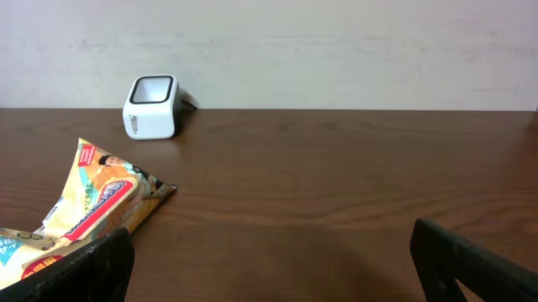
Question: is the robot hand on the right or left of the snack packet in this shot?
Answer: right

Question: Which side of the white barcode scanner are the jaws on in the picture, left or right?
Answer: right

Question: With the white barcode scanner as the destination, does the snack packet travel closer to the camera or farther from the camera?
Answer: farther

